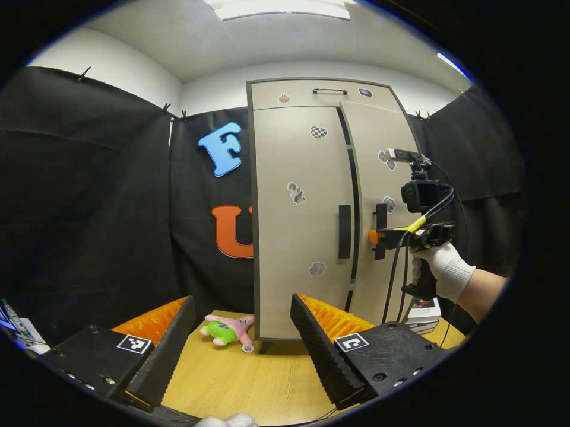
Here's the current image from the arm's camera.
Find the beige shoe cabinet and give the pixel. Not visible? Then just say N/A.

295,178

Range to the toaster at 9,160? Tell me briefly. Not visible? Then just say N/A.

N/A

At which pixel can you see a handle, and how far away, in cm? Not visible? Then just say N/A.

330,90, 46.9 cm

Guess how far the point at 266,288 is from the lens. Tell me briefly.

That's 48.1 cm.

